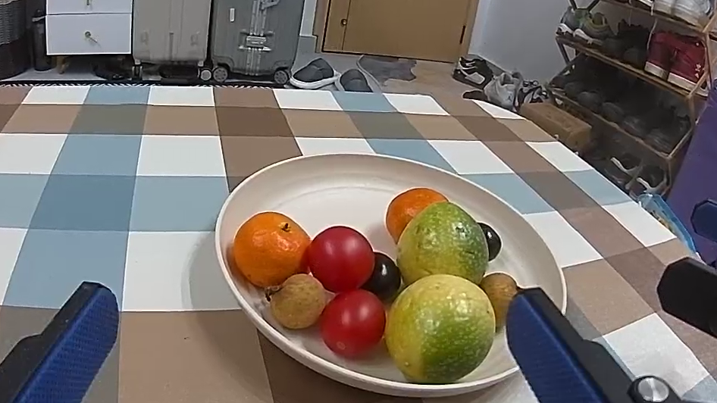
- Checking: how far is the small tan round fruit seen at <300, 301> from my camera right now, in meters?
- Looks like 0.250 meters.
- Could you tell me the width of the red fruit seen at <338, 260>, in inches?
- Something like 1.5 inches.
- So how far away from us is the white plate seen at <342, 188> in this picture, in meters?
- Estimated at 0.394 meters.
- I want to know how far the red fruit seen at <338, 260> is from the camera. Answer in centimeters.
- Depth: 26.7 centimeters.
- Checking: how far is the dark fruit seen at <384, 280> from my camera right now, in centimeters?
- Roughly 27.9 centimeters.
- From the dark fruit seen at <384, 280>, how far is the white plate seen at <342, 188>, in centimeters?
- I get 12.7 centimeters.
